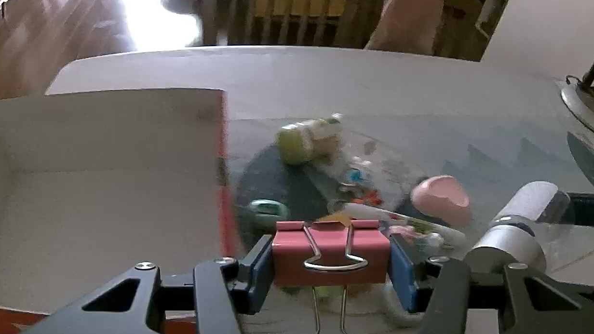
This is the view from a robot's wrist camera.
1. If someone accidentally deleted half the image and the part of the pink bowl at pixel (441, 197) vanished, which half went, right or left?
right
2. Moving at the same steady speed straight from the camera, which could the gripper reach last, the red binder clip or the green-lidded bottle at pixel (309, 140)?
the green-lidded bottle
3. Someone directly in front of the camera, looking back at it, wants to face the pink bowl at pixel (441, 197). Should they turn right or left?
left
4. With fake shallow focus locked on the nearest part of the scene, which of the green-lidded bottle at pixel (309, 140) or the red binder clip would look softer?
the green-lidded bottle
